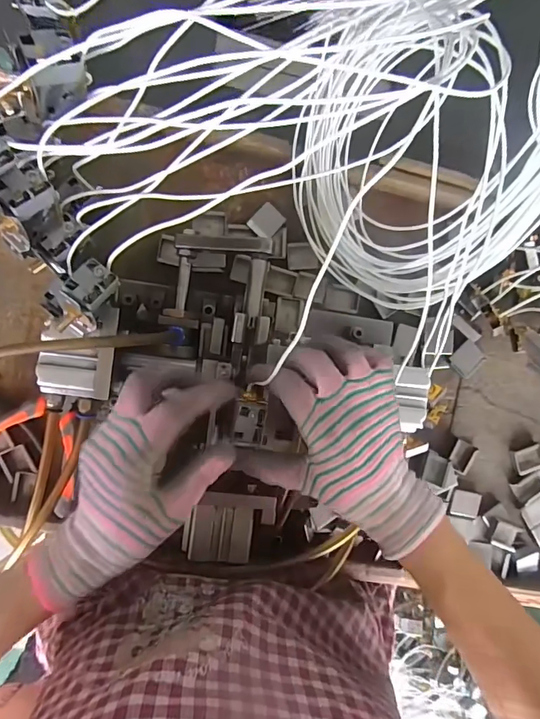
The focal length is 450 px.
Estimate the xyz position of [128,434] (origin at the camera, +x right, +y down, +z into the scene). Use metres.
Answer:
(-0.090, 0.047, 0.282)

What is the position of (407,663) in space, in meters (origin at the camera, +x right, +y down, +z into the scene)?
(0.297, 0.654, 0.958)

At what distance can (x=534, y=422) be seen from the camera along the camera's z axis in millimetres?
491

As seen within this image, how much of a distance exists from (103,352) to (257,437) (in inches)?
5.28

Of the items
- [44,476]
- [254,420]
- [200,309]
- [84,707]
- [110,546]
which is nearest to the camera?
[84,707]

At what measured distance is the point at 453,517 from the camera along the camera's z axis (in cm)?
47.6

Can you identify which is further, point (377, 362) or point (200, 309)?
point (200, 309)

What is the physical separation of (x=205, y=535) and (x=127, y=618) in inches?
3.58

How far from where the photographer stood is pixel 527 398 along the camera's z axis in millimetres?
492

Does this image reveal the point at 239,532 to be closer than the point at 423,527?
No

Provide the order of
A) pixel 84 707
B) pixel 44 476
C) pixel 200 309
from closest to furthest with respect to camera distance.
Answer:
pixel 84 707, pixel 44 476, pixel 200 309

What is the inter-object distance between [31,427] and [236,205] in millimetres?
289

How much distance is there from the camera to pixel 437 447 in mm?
470

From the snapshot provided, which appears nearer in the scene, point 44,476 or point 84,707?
point 84,707

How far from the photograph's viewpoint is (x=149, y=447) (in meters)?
0.272

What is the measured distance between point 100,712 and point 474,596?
0.803 ft

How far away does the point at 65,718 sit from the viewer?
22.9 centimetres

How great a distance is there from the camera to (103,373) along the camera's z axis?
342 millimetres

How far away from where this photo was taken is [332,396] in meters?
0.299

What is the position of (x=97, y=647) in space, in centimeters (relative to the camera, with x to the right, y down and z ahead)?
(-10.8, 18.1, 28.0)

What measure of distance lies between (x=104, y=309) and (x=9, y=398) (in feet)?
0.564

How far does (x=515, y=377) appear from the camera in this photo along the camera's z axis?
48.8 cm

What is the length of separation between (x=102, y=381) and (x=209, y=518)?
0.482 feet
